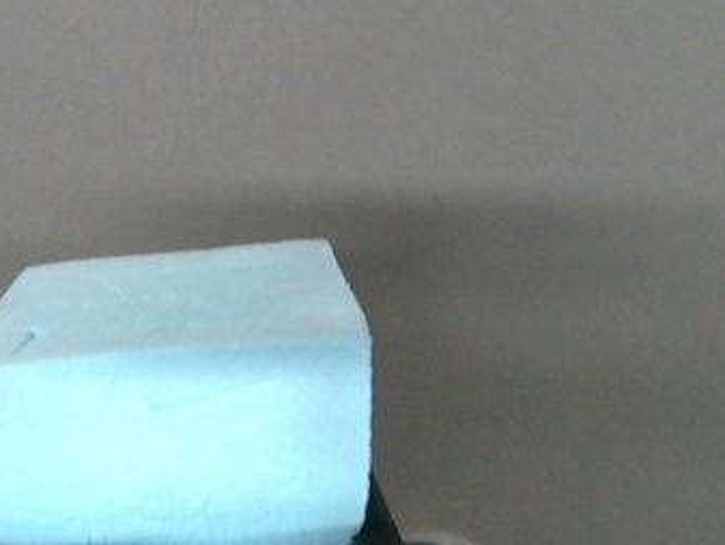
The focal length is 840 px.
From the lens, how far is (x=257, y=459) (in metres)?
0.12

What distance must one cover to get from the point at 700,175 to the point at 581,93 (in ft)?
0.16

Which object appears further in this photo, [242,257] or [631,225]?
[631,225]

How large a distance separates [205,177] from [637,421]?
173 mm

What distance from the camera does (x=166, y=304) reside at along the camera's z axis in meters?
0.14

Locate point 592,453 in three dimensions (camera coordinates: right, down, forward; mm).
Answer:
(79, 63, 311)

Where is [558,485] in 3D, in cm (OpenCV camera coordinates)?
(6.7, 7.4, 31.3)

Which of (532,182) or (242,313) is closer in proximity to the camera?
(242,313)

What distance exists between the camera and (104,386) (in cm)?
11.7

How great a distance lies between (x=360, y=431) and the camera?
12.6 cm

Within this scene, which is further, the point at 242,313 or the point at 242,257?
the point at 242,257

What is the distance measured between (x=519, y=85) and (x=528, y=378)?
0.10 metres

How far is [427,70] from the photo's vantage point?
26.4 centimetres

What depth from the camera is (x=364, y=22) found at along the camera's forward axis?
0.842 feet

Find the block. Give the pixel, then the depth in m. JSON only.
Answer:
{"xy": [160, 418], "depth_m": 0.120}

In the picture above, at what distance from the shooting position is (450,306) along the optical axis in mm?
287

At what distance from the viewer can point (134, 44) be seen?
0.25 meters
